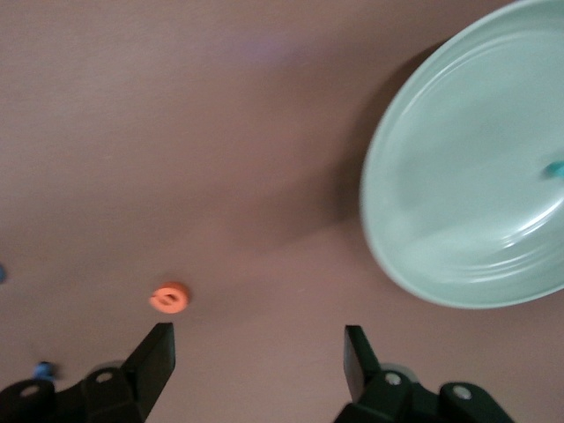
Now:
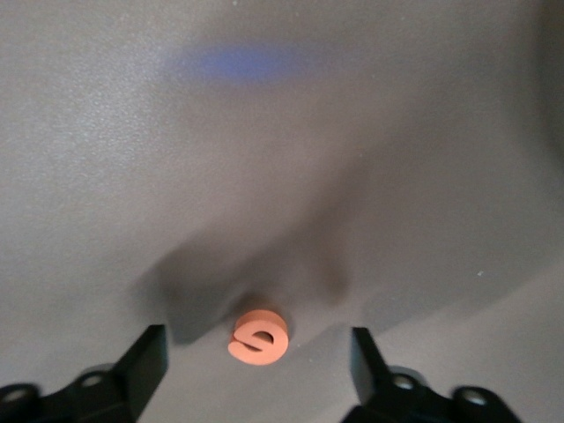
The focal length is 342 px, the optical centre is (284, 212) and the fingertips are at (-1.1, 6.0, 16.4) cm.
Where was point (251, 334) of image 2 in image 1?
[164, 295]
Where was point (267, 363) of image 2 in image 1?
[173, 312]
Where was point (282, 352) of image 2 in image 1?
[183, 308]
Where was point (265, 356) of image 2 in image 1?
[172, 308]
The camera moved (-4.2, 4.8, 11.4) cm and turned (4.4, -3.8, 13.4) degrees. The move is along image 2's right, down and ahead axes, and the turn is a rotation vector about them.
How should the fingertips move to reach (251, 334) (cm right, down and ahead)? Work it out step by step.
Match in image 1: (164, 295)
Lens distortion: small
Without the rotation = (164, 295) rotated by (-4.4, 3.8, -13.4) degrees = (212, 345)
Parallax in x = 212 - 251 = -39 px
Pixels from centre = 212 - 284 = -72 px
Depth = (focal length * move right - pixels from centre * move ahead) / parallax = (342 * (-4.2) - (-72) * 11.4) / (-39) = (-1436.4 - (-820.8)) / (-39) = -615.6 / (-39) = 15.8 cm
Right of the camera = (x - centre x) * depth / focal length = (251 - 284) * 15.8 / 342 = -1.5 cm
Down from the camera = (y - centre y) * depth / focal length = (334 - 212) * 15.8 / 342 = 5.6 cm
From the fingertips = (right, down, depth) - fingertips = (-1.5, 5.6, 15.8) - (-1.1, 6.0, 16.4) = (-0.4, -0.4, -0.6) cm
Between the fingers? yes
